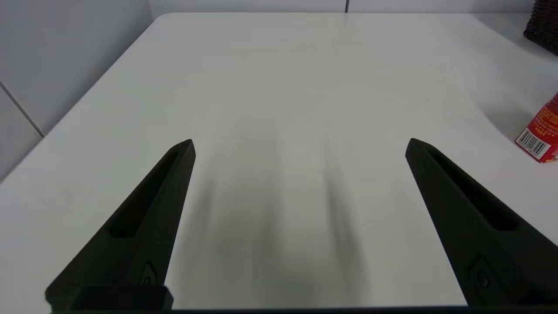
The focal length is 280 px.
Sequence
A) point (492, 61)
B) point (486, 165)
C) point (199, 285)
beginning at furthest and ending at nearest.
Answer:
point (492, 61), point (486, 165), point (199, 285)

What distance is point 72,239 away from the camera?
0.21m

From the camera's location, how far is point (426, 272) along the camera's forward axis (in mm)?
191

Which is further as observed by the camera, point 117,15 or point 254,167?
point 117,15

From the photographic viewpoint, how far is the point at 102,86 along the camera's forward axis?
0.37 meters

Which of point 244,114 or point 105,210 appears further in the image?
point 244,114

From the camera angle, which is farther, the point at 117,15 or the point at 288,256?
the point at 117,15

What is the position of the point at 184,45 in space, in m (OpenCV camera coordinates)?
(-0.160, -0.187, 0.455)

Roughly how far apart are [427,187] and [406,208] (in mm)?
132

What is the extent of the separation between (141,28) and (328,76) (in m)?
0.40

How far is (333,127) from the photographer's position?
0.30 meters

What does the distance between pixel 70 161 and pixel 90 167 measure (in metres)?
0.03

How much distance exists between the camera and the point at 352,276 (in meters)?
0.19

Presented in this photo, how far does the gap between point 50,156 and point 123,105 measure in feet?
0.31

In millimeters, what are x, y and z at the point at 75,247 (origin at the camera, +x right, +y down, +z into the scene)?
(-153, 64, 204)

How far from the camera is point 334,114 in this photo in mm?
320

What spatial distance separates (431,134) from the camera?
0.968ft

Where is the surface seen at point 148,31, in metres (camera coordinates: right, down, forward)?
(-0.244, -0.234, 0.503)

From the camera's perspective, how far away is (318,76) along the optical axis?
0.38m

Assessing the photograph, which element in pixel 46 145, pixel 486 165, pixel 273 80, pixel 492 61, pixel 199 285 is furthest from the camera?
pixel 492 61

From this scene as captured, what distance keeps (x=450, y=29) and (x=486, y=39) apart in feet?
0.20

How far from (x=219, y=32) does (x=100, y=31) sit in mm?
180

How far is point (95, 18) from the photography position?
0.40 m
